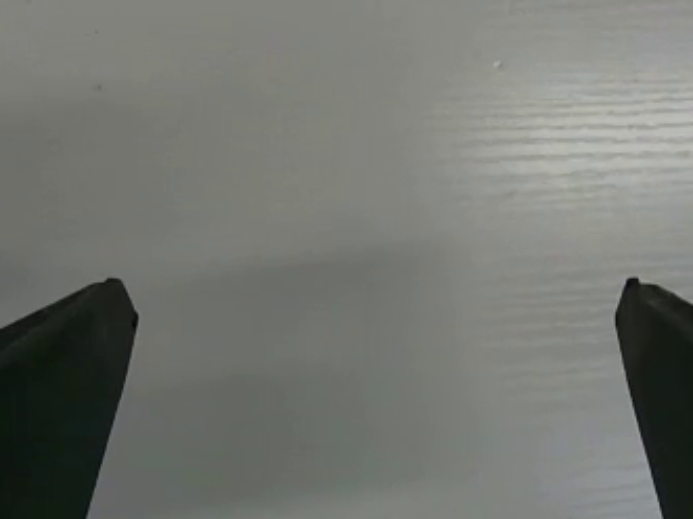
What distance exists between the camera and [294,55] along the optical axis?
0.241m

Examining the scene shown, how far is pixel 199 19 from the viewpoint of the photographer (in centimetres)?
24.0

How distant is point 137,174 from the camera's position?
0.803ft

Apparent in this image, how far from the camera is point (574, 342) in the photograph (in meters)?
0.249

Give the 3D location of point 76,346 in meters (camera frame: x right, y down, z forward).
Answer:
(-0.042, 0.013, 0.133)

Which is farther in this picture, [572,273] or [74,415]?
[572,273]

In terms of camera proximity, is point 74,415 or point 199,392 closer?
point 74,415

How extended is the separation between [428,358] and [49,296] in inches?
4.48

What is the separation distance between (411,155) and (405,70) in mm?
26

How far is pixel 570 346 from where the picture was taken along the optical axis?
25.0 cm

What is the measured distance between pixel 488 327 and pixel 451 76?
3.02 inches

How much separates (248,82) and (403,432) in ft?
0.377

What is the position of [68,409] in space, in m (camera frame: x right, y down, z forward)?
(-0.042, 0.023, 0.130)

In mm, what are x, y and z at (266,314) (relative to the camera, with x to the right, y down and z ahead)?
(-23, 16, 249)

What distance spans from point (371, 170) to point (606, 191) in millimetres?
72

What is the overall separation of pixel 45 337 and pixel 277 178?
129 mm

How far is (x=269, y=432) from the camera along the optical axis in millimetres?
253

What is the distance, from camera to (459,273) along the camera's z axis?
247 millimetres

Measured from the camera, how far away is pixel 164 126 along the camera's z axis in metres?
0.243

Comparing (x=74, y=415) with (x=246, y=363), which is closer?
(x=74, y=415)

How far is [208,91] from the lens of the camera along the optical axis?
24.2 centimetres
